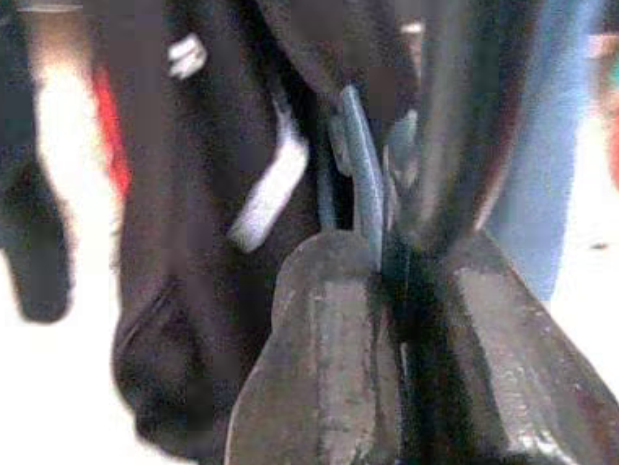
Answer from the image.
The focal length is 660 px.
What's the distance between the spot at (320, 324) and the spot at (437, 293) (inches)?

~0.5 inches.

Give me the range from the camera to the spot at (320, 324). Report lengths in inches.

~2.6 inches.

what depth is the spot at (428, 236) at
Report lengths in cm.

~7.0 centimetres.

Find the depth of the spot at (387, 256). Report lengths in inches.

~3.1 inches.

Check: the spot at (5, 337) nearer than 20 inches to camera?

Nope.

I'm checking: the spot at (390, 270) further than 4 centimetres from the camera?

Yep.

